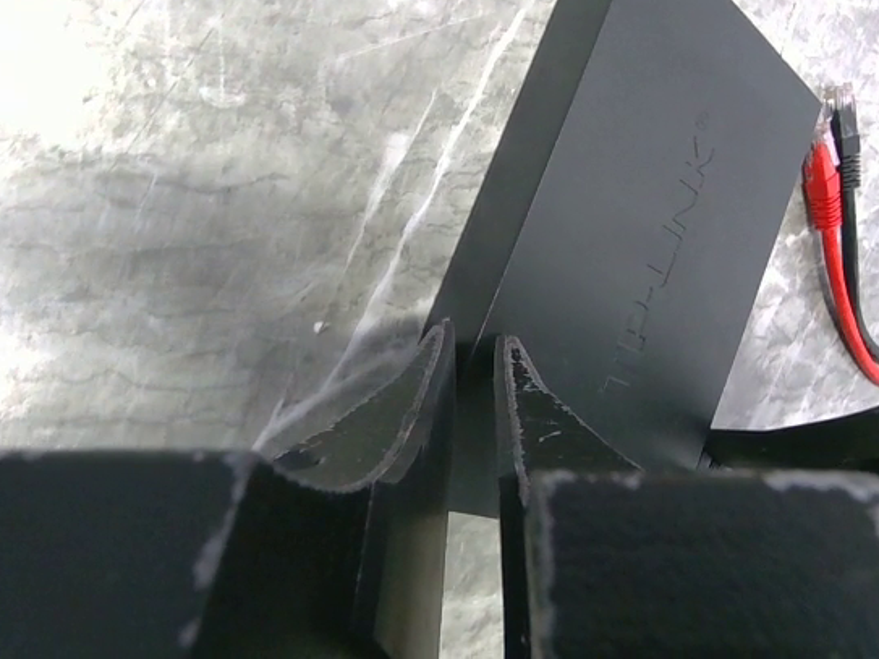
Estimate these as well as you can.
<question>Would the switch at (653, 191) need a longer hook than the loose red plug at (819, 182) to pull it in to the camera?</question>
<answer>no</answer>
<question>If a vertical line swept across the image from left to right, which would it hit last: the loose red plug at (819, 182) or the switch at (653, 191)?</question>
<answer>the loose red plug</answer>
<question>With equal real widths, which would appear wider in the image: the loose red plug at (819, 182) or the switch at (653, 191)?</question>
<answer>the switch</answer>
<question>Which side of the switch at (653, 191), left or right from the camera's view, is nearer to the loose red plug at (819, 182) for a hand to reach in?</question>
<answer>right</answer>
